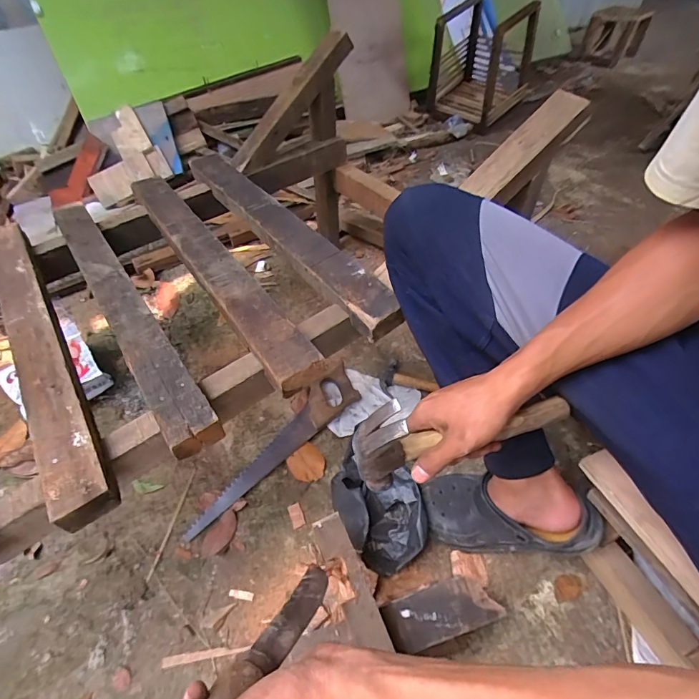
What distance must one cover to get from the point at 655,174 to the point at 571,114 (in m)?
0.30

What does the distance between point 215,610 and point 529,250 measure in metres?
0.66

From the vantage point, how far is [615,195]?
57.12 inches

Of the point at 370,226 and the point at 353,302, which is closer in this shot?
the point at 353,302

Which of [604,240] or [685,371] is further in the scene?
[604,240]

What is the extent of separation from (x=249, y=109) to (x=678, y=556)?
1.63 meters

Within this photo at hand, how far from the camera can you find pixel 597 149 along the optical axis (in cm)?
168.4

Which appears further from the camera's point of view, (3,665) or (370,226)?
(370,226)

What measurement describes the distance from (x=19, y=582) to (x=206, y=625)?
1.026 feet

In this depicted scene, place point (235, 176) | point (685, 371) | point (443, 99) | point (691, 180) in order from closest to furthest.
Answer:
point (691, 180) < point (685, 371) < point (235, 176) < point (443, 99)

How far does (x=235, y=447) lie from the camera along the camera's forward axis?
0.81 meters

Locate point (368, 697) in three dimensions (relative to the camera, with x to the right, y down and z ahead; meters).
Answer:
(0.009, 0.181, 0.222)

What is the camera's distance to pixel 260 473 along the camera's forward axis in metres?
0.77

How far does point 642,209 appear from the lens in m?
1.43

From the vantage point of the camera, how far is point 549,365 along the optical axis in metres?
0.39

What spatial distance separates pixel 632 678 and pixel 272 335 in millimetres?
448

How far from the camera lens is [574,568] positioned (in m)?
0.66

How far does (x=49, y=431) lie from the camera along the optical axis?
47.2 centimetres

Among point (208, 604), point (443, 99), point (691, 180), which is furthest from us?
point (443, 99)

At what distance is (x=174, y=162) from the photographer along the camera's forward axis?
129.0 cm

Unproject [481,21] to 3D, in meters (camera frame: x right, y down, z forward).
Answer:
(0.658, -1.635, 2.062)

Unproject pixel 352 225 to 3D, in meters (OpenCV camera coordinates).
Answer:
(0.007, -0.368, 1.224)

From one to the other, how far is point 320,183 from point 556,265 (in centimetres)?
71.2
